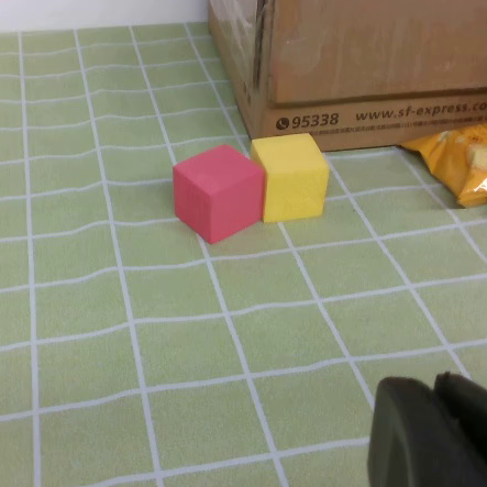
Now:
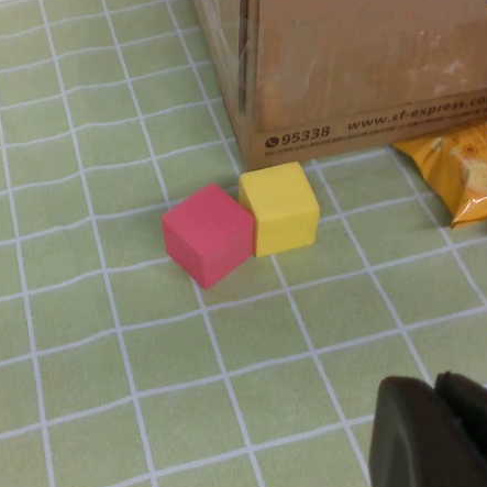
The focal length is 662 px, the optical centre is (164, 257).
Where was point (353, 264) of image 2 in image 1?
[360, 233]
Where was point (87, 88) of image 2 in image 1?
[110, 92]
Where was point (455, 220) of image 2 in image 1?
[462, 195]
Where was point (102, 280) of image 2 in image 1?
[108, 230]
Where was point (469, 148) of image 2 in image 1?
[474, 138]
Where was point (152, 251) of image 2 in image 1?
[160, 212]
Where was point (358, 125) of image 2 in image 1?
[366, 117]
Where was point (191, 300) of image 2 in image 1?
[196, 252]
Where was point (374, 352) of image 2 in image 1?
[380, 303]
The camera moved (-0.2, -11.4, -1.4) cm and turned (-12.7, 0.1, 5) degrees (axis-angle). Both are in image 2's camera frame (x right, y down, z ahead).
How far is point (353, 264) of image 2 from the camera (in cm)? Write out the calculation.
Same point in image 1: (360, 233)
Lens distortion: small
Without the rotation = (360, 233) rotated by (12.7, -0.1, -5) degrees = (356, 65)
Shift in y = 65 - 264 = -199 px
Pixels from centre = 65 - 257 = -192 px
Depth = (focal length × move down - pixels from centre × move ahead) / shift = (662 × (-11.4) - (-192) × (-1.4)) / (-199) = (-7546.8 - 268.8) / (-199) = -7815.6 / (-199) = 39.3 cm
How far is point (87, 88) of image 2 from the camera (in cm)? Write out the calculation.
Same point in image 1: (110, 92)
Lens distortion: small
Without the rotation = (110, 92) rotated by (12.7, -0.1, -5) degrees = (82, -70)
Shift in y = -70 - 88 = -158 px
Pixels from centre = -70 - 257 = -327 px
Depth = (focal length × move down - pixels from centre × move ahead) / shift = (662 × (-11.4) - (-327) × (-1.4)) / (-158) = (-7546.8 - 457.8) / (-158) = -8004.6 / (-158) = 50.7 cm
